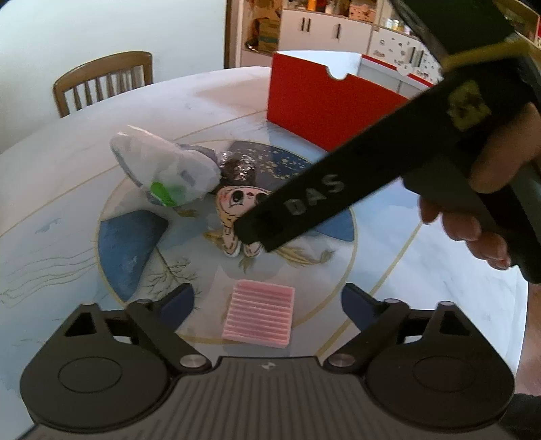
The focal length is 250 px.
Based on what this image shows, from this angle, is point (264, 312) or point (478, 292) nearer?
point (264, 312)

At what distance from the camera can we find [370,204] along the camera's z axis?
25.4 cm

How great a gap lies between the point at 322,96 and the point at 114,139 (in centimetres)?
23.8

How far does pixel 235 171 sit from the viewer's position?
0.744 ft

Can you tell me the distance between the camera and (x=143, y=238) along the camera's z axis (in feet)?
0.652

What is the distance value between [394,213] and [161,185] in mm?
228

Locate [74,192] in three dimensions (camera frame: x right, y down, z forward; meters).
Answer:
(-0.222, -0.037, 0.227)

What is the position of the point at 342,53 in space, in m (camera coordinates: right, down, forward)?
(0.143, -0.327, 0.388)

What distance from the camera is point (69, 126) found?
1.102 ft

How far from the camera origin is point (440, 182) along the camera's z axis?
10.3 cm

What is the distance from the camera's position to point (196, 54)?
40.84 inches

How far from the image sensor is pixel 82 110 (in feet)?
1.250

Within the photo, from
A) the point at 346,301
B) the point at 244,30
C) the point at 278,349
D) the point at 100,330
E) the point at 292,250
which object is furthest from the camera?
the point at 244,30

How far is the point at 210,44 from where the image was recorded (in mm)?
1042

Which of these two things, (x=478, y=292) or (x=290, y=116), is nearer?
(x=478, y=292)

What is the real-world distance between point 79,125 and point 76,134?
0.039 metres

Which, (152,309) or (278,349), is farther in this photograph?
(278,349)

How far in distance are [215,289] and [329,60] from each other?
0.420m

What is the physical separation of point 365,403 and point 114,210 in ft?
0.819

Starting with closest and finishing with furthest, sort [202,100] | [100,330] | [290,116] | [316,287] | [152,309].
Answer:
[100,330] → [152,309] → [316,287] → [290,116] → [202,100]

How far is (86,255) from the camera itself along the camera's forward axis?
0.179 metres

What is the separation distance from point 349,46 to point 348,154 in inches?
88.44

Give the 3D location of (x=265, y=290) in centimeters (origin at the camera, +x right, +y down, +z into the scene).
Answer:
(-0.2, 4.5, 17.0)
